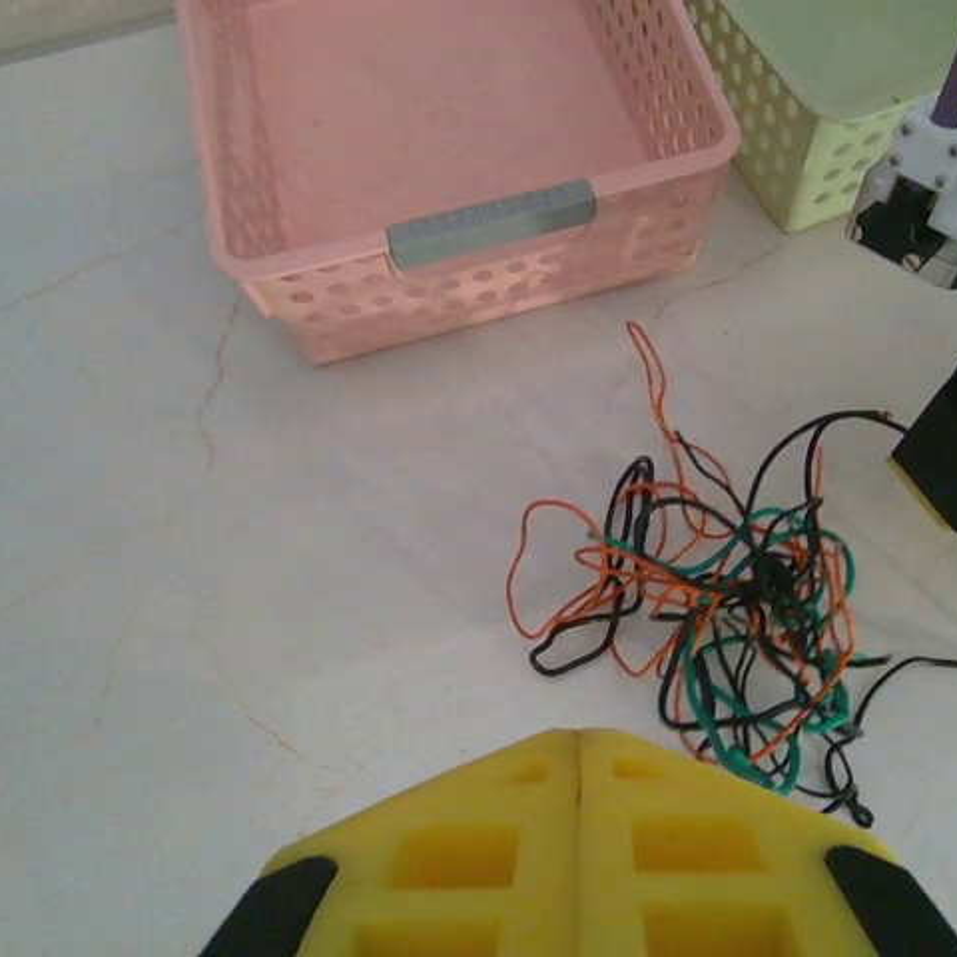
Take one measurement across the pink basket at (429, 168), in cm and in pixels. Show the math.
Real span ~ 20.5 cm
Edge pixels: (204, 181), (720, 181)
Span in the image = 720 - 204 = 516 px
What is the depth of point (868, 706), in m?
0.297
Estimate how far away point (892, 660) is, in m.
0.303
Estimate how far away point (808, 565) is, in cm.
29.1
